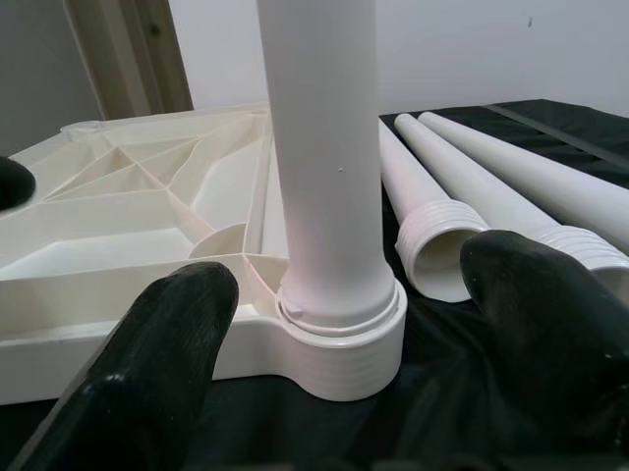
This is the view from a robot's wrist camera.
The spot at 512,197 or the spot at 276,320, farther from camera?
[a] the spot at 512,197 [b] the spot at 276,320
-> a
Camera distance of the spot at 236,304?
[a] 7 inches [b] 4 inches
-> b
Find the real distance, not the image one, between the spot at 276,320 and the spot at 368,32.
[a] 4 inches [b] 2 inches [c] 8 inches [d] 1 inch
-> a
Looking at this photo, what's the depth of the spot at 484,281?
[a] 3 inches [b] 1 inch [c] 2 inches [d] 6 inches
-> a
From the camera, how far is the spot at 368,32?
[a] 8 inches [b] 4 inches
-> b
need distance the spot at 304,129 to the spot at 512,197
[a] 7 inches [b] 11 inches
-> a
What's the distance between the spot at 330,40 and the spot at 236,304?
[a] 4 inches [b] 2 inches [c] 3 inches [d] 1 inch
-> c
